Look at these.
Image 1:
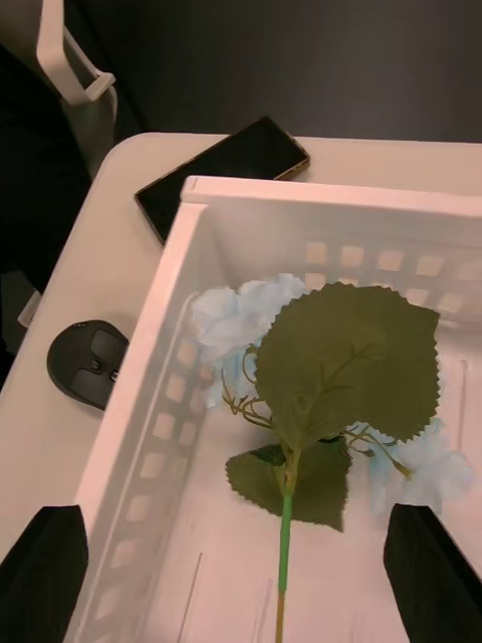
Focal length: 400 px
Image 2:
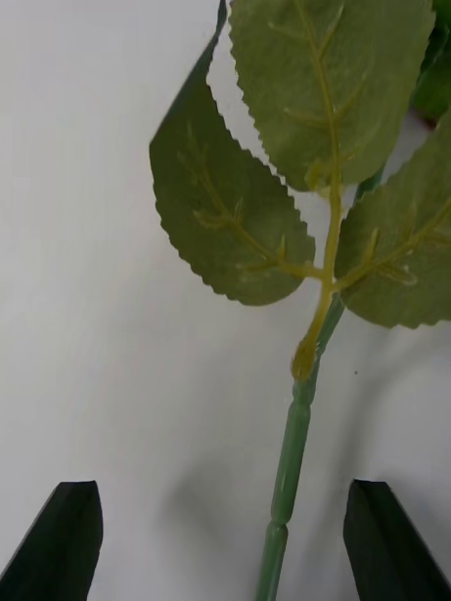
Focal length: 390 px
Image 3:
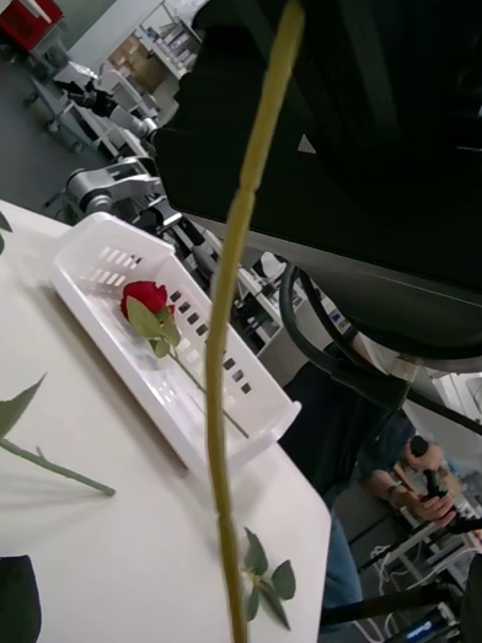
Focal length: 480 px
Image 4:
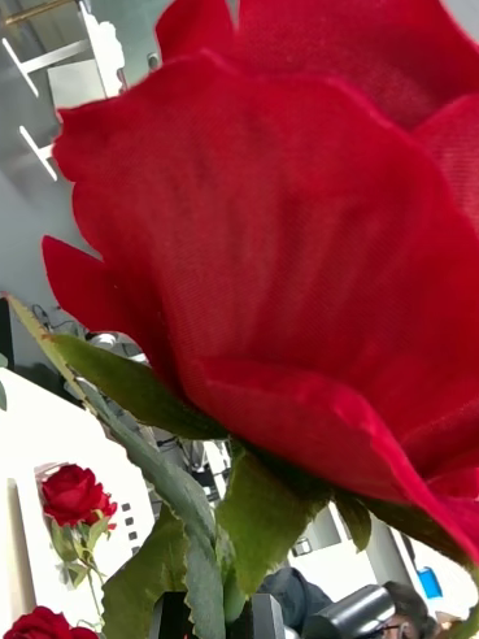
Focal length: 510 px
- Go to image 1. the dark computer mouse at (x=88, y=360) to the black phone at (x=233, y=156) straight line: 9.4 inches.
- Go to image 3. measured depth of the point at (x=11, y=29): 219.4 inches.
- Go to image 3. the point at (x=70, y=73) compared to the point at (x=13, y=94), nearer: The point at (x=70, y=73).
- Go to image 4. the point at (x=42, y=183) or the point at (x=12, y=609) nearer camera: The point at (x=12, y=609).
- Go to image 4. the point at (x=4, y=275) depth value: 112.7 inches.
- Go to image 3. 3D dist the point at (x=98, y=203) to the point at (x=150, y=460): 66.3 inches.
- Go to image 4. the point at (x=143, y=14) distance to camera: 240.9 inches.
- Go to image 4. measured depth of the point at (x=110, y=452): 33.7 inches.
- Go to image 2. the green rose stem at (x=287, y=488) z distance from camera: 4.4 inches.
